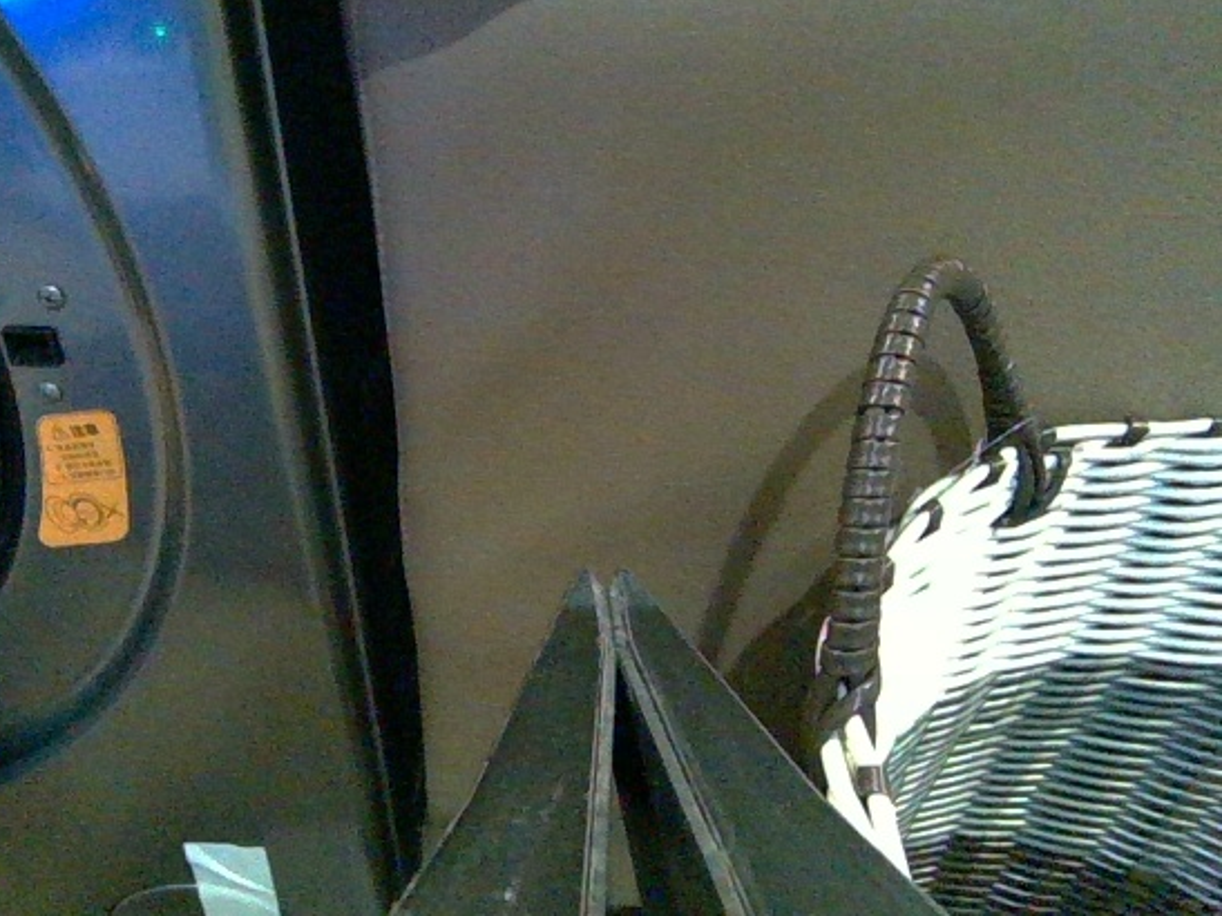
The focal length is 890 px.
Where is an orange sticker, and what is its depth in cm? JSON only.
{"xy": [79, 476], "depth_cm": 34.4}
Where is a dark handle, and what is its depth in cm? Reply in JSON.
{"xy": [892, 445], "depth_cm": 20.6}
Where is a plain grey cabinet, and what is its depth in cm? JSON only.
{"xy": [689, 246], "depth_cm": 29.8}
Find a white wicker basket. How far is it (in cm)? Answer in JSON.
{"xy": [1066, 626], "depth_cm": 37.1}
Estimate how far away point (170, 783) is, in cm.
42.5
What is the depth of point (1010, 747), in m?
0.42
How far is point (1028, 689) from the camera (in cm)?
39.5
